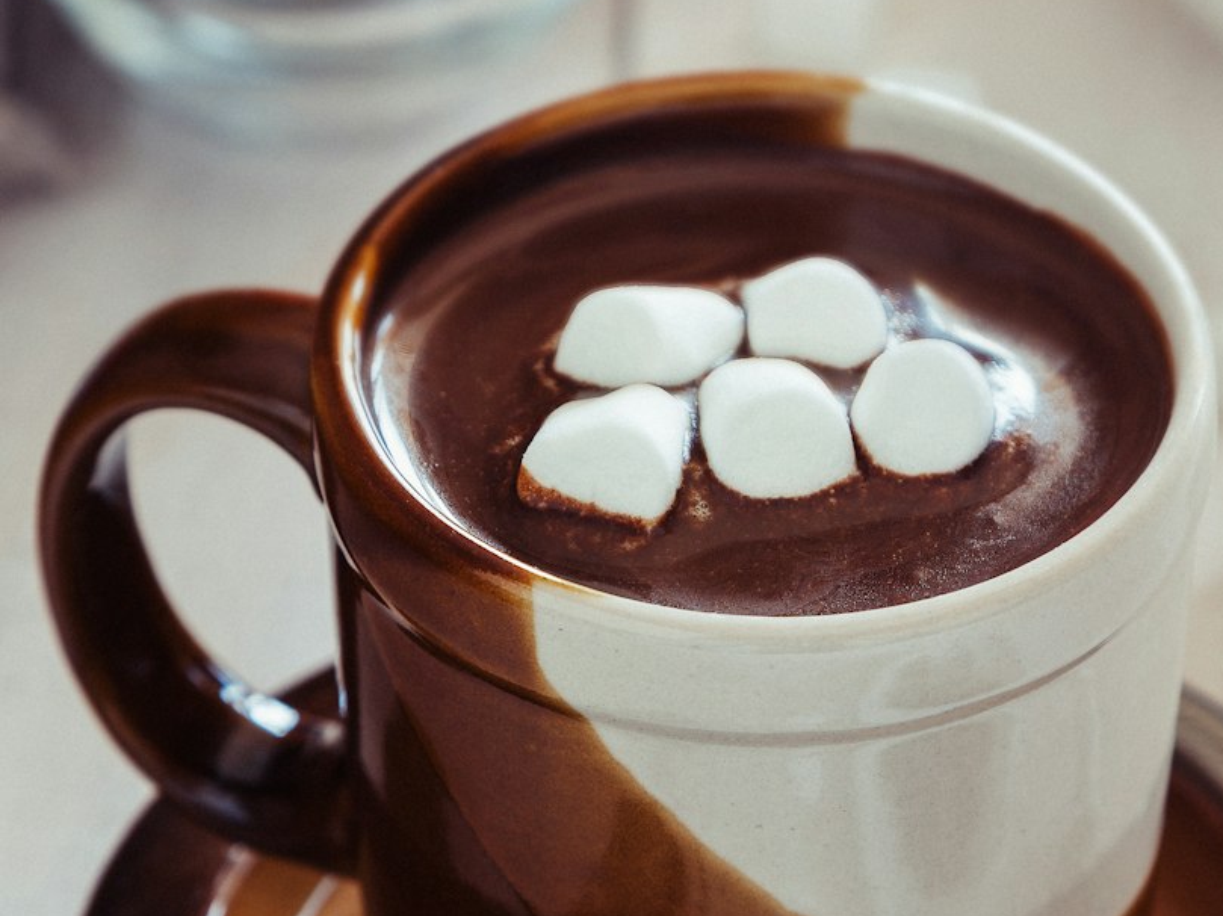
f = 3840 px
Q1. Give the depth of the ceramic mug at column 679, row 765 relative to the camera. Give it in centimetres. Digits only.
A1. 36.5

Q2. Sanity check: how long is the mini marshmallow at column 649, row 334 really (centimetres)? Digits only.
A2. 1.9

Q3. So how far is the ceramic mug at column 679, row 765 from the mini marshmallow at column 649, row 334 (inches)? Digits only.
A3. 1.9

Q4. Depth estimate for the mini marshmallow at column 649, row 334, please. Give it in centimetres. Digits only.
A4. 38.6

